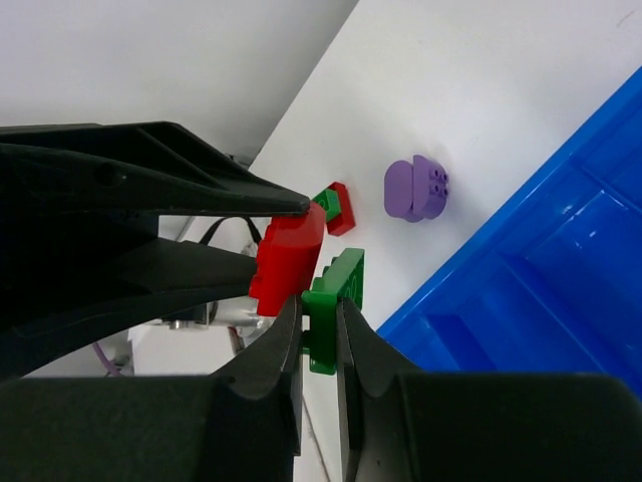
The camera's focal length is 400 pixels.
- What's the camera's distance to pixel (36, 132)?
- about 5.1 in
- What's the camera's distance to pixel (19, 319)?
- about 5.3 in
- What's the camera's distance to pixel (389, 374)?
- about 3.0 in
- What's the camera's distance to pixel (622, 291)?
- about 11.2 in
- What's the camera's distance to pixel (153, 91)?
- about 26.5 in
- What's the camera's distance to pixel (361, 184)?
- about 20.1 in
